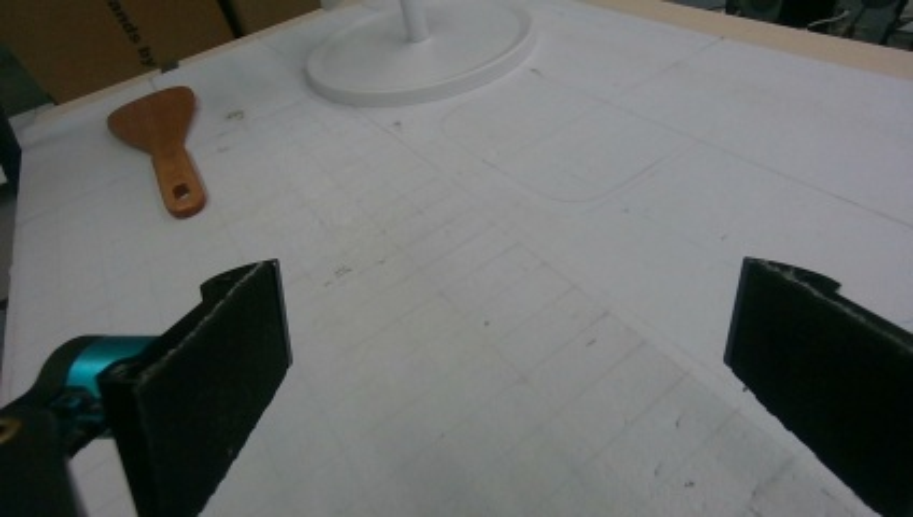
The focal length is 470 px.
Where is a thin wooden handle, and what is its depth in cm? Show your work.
Location: (181, 188)
Edges: (161, 188), (197, 175)
Apparent size = √((197 − 161)² + (188 − 175)²) = 38 px
Real size ≈ 2.5 cm
Depth = focal length × real size ÷ apparent size = 470 × 2.5 ÷ 38 = 30.9 cm
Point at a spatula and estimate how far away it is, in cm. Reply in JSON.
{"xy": [149, 123], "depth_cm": 39.6}
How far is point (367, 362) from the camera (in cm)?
20.1
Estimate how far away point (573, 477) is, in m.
0.16
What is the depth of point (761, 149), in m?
0.26
